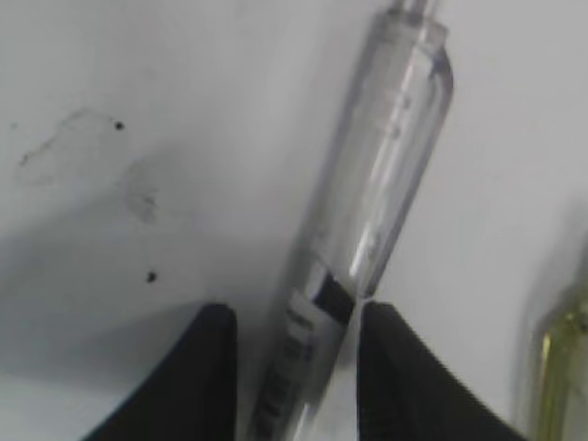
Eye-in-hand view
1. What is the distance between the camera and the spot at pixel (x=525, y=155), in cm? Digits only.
12.1
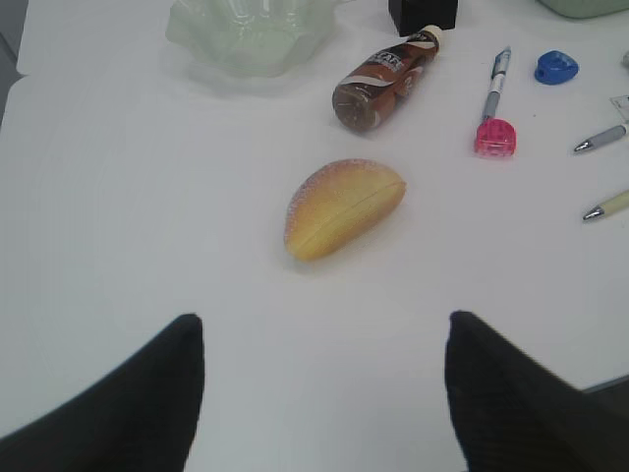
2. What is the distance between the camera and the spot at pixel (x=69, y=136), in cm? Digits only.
56.0
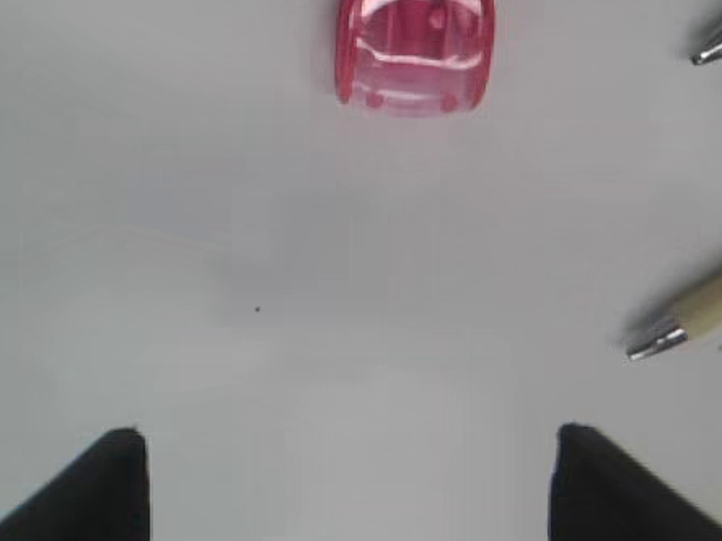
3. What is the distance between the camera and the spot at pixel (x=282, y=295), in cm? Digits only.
22.0
